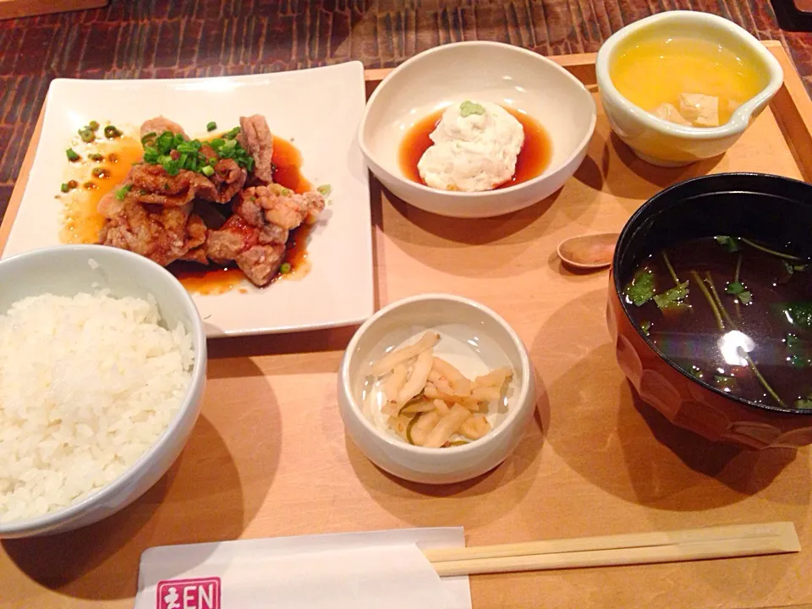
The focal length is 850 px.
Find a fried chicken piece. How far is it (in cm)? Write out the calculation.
Location: (184, 184)
Edge pixels: (123, 184), (244, 181)
Size in the image = sqrt((244 - 123)^2 + (184 - 181)^2) = 121 px
Real size: about 5.6 cm
Depth = focal length * real size / size in the image = 850 * 5.6 / 121 = 39.3 cm
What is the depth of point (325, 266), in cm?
37.8
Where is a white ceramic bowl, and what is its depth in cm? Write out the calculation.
Location: (479, 85)
Edge pixels: (360, 127), (595, 110)
Size in the image = sqrt((595 - 360)^2 + (127 - 110)^2) = 236 px
Real size: about 11.9 cm
Depth = focal length * real size / size in the image = 850 * 11.9 / 236 = 42.9 cm
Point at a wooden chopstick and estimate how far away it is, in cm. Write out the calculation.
Location: (618, 550)
Edge pixels: (433, 562), (796, 537)
Size in the image = sqrt((796 - 433)^2 + (562 - 537)^2) = 364 px
Real size: about 13.1 cm
Depth = focal length * real size / size in the image = 850 * 13.1 / 364 = 30.6 cm
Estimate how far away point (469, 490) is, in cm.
32.3
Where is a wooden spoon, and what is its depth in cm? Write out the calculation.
Location: (588, 250)
Edge pixels: (558, 255), (614, 246)
Size in the image = sqrt((614 - 558)^2 + (255 - 246)^2) = 57 px
Real size: about 2.5 cm
Depth = focal length * real size / size in the image = 850 * 2.5 / 57 = 37.3 cm
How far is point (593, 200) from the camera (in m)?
0.397
